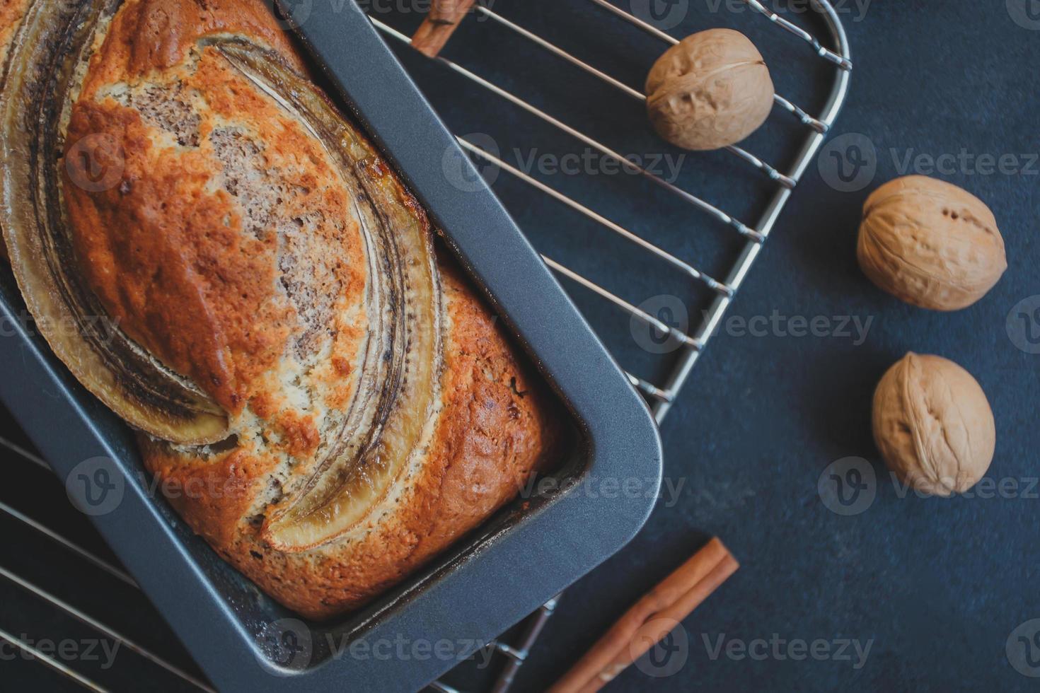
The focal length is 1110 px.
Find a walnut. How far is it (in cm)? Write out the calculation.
Pixel: (929, 243)
Endpoints: (863, 210), (1000, 278)
Size in the image = sqrt((1000 - 863)^2 + (278 - 210)^2) = 153 px
Real size: about 4.1 cm
Depth = focal length * real size / size in the image = 1110 * 4.1 / 153 = 29.7 cm
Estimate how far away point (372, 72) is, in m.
0.24
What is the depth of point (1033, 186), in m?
0.32
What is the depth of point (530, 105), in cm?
30.9
